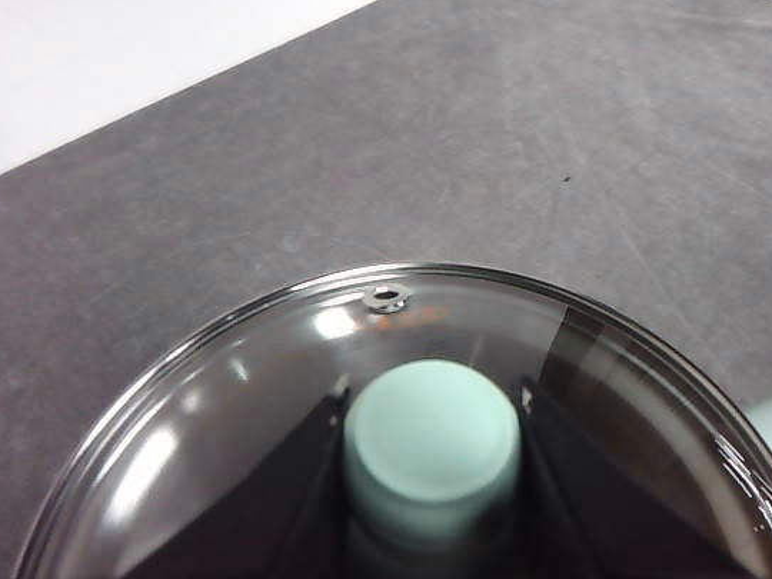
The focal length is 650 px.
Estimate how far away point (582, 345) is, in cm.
17.8
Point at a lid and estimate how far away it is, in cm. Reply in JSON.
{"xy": [216, 403], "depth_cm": 16.4}
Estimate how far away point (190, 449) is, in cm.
15.8
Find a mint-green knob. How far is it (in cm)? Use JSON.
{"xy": [432, 432], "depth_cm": 10.1}
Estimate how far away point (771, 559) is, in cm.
13.9
